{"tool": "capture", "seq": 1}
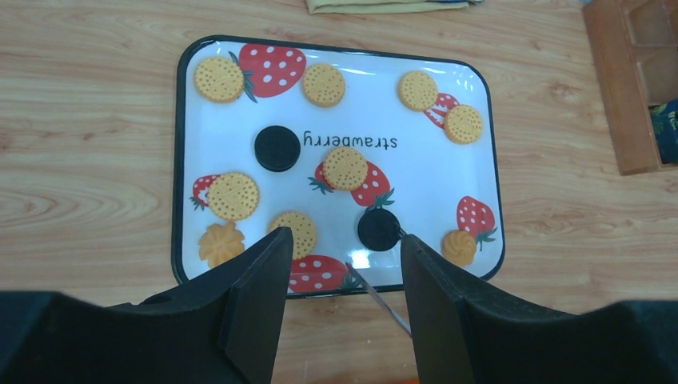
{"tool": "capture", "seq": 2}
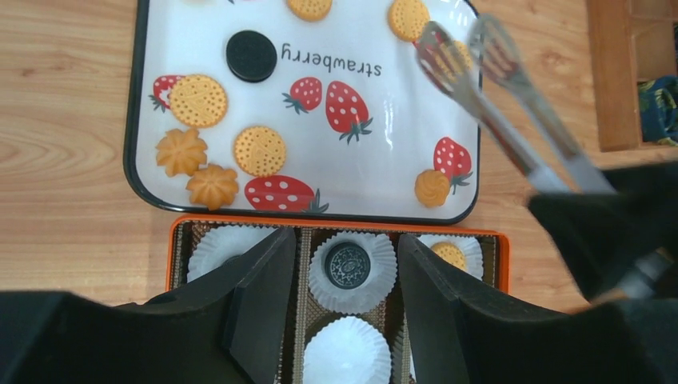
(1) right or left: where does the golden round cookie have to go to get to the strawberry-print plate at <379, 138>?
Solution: right
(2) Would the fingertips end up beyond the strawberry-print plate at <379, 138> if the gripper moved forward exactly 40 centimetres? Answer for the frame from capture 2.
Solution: yes
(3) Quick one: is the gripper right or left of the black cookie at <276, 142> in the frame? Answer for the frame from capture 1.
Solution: right
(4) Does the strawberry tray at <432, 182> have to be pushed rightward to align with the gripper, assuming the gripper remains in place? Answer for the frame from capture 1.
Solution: no
